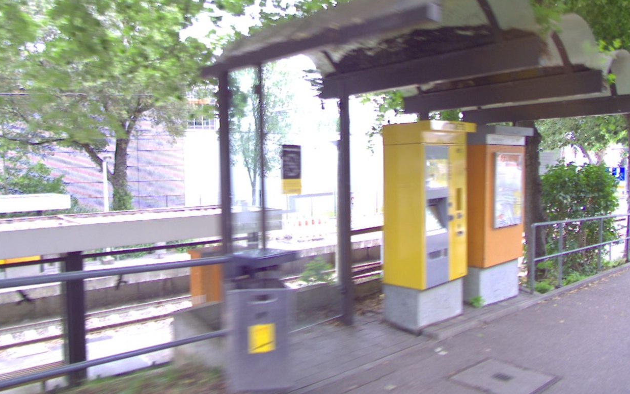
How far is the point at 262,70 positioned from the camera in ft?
11.6

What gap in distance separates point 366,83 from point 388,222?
1371mm

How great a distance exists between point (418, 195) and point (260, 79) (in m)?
2.14

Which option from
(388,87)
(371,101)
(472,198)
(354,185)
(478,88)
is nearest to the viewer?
(388,87)

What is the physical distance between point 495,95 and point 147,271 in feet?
47.4

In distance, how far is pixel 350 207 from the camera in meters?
5.02

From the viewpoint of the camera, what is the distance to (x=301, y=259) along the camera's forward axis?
22781mm

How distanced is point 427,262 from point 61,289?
13917 mm

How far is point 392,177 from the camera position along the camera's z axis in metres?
5.20

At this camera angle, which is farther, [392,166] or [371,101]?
[371,101]

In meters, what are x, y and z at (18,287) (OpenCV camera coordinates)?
(-9.23, 2.73, 14.70)

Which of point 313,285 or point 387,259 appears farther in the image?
point 313,285

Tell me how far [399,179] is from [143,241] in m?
5.05

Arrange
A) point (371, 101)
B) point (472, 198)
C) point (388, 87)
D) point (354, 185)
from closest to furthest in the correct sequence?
point (388, 87)
point (354, 185)
point (472, 198)
point (371, 101)

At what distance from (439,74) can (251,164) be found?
1074 inches

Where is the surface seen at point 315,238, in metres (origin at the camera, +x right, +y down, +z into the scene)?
(-0.01, 1.94, 25.08)

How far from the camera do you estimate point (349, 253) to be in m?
5.03

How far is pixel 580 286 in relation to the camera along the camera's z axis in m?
7.94

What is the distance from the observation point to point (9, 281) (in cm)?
1541

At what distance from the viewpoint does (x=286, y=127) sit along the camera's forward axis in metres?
29.0

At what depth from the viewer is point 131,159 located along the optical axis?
116 ft

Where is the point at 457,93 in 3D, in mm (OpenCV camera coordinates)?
(1534, -1093, 5825)

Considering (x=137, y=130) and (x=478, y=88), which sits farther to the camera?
(x=137, y=130)
